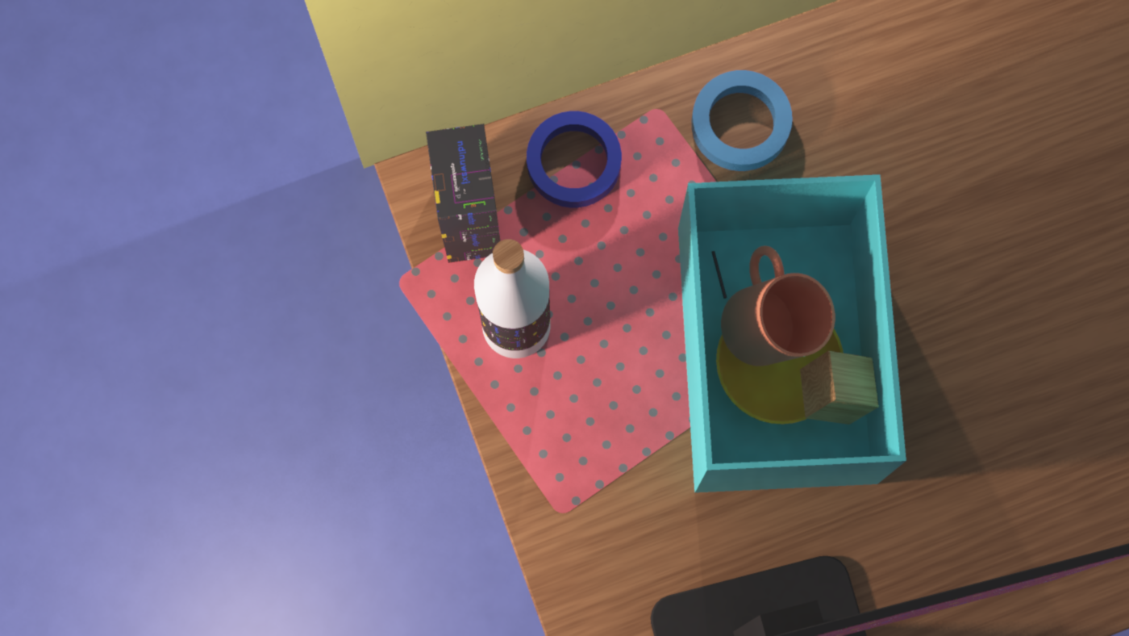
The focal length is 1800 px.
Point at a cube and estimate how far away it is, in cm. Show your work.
Location: (839, 387)
Edge pixels: (802, 391), (875, 383)
Span in pixels = √((875 - 802)² + (391 - 383)²) = 73 px
Real span ≈ 7.7 cm
Distance from the camera = focal length · real span / span in pixels = 1800 · 7.7 / 73 = 189.9 cm
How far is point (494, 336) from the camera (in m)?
1.92
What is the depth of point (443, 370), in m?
2.85
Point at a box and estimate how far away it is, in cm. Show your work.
Location: (464, 191)
Edge pixels: (435, 197), (492, 189)
Span in pixels = √((492 - 435)² + (197 - 189)²) = 58 px
Real span ≈ 6.0 cm
Distance from the camera = focal length · real span / span in pixels = 1800 · 6.0 / 58 = 186.2 cm
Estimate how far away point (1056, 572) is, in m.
1.46
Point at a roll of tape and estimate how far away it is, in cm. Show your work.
Location: (756, 89)
Edge pixels: (725, 168), (757, 73)
Span in pixels = √((757 - 725)² + (168 - 73)²) = 100 px
Real span ≈ 11.8 cm
Distance from the camera = focal length · real span / span in pixels = 1800 · 11.8 / 100 = 212.4 cm
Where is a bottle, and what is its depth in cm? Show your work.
Location: (513, 300)
Edge pixels: (476, 300), (549, 296)
Span in pixels = √((549 - 476)² + (300 - 296)²) = 73 px
Real span ≈ 7.3 cm
Distance from the camera = focal length · real span / span in pixels = 1800 · 7.3 / 73 = 180.0 cm
